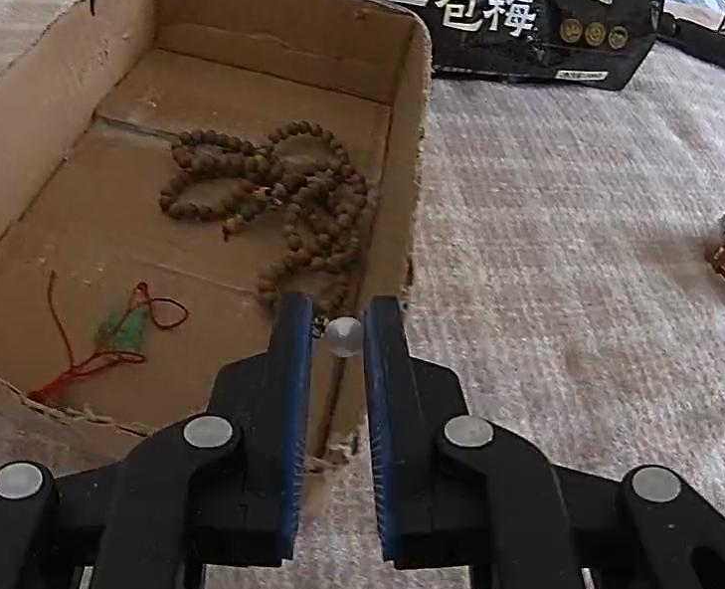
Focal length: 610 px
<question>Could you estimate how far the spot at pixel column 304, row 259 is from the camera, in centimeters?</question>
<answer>about 25.9 centimeters</answer>
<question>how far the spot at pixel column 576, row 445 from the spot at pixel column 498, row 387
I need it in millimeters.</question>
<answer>about 42 millimeters</answer>
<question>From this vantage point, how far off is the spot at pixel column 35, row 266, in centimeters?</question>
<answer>about 23.1 centimeters</answer>
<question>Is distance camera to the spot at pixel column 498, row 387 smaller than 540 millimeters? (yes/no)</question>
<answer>yes</answer>
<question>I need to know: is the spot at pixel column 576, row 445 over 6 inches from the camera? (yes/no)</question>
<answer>yes</answer>
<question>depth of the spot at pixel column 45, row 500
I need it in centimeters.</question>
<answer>about 6.8 centimeters</answer>
